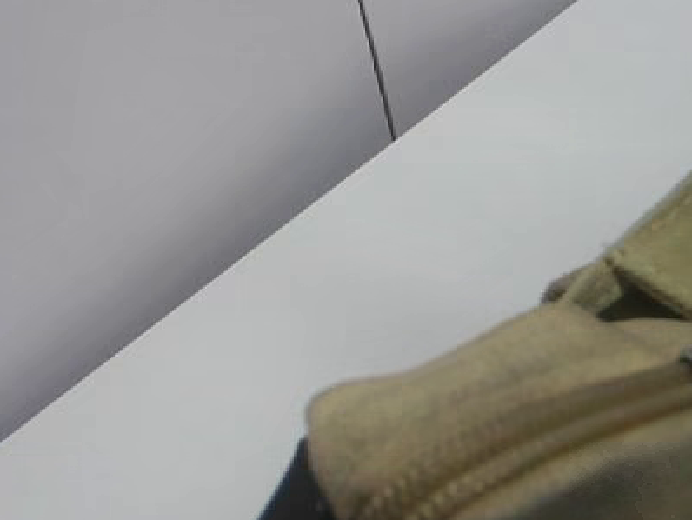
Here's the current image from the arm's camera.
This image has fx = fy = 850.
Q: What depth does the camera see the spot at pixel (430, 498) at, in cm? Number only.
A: 9.4
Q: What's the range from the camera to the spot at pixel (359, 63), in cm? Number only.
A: 57.6
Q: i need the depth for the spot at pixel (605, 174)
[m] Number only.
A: 0.487
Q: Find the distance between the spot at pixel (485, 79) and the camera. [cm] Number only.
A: 59.6
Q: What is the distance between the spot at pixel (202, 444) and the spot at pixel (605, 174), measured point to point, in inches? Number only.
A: 10.5
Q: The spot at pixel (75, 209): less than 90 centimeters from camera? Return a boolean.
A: true
